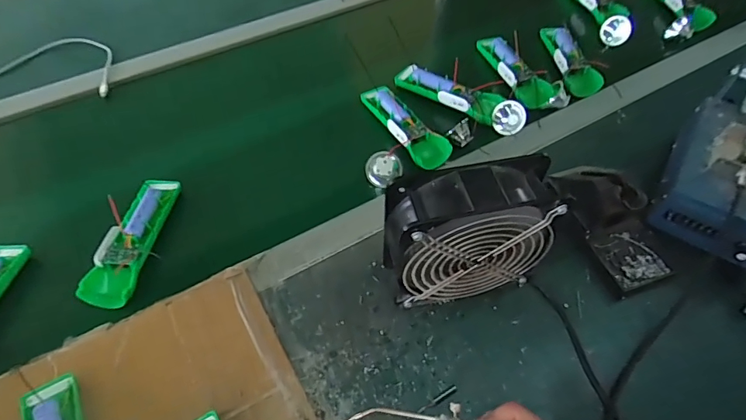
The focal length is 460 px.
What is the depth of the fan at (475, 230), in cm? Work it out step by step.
Opposite edges: (383, 242), (565, 212)
Physical size ≈ 17.3 cm
Apparent size = √((565 − 383)² + (242 − 212)²) = 184 px
Distance from the camera = focal length × physical size / apparent size = 460 × 17.3 / 184 = 43.2 cm
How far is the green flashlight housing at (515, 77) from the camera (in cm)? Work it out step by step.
Opposite edges: (478, 40), (547, 105)
Physical size ≈ 13.7 cm
Apparent size = √((547 − 478)² + (105 − 40)²) = 95 px
Distance from the camera = focal length × physical size / apparent size = 460 × 13.7 / 95 = 66.3 cm
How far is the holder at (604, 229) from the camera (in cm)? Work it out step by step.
Opposite edges: (584, 166), (654, 282)
Physical size ≈ 14.6 cm
Apparent size = √((654 − 584)² + (282 − 166)²) = 135 px
Distance from the camera = focal length × physical size / apparent size = 460 × 14.6 / 135 = 49.7 cm
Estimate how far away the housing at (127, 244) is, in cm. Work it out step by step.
Opposite edges: (162, 180), (97, 307)
Physical size ≈ 15.9 cm
Apparent size = √((162 − 97)² + (307 − 180)²) = 143 px
Distance from the camera = focal length × physical size / apparent size = 460 × 15.9 / 143 = 51.1 cm
